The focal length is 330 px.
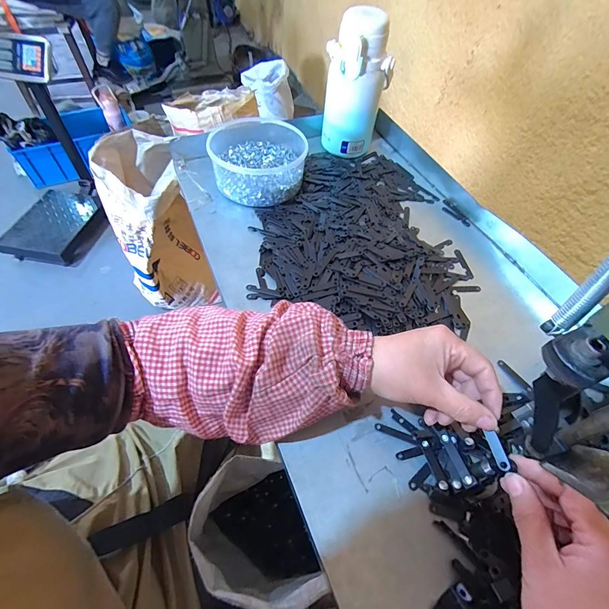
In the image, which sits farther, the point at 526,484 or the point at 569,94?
the point at 569,94

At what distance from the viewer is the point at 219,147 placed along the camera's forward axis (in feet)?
1.772

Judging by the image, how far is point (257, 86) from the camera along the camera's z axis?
6.479 ft

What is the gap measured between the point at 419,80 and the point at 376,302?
1569 mm

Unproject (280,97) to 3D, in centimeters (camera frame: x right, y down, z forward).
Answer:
(-14.8, -128.3, 207.7)

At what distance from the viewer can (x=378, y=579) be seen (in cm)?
26.5

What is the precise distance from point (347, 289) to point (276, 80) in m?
2.104

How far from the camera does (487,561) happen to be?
269 millimetres

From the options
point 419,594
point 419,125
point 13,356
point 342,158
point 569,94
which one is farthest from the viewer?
point 419,125

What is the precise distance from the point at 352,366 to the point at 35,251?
1.651 metres

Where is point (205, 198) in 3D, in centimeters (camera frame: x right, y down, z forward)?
(-15.6, -16.6, 52.6)

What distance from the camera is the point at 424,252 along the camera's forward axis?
0.466m

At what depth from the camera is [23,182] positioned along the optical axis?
1.726m

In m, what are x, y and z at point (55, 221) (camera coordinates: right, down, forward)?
(-1.121, -0.374, 1.506)

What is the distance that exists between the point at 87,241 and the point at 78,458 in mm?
1370

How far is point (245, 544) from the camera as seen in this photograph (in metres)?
0.658

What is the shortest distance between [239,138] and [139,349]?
1.363ft

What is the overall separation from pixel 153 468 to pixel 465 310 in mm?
494

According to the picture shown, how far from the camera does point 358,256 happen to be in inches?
17.49

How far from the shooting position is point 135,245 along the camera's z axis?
1.048 meters

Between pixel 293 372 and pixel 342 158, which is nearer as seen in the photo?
pixel 293 372

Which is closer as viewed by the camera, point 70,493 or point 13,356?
point 13,356

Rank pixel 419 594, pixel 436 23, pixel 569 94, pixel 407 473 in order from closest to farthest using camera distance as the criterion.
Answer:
pixel 419 594 < pixel 407 473 < pixel 569 94 < pixel 436 23
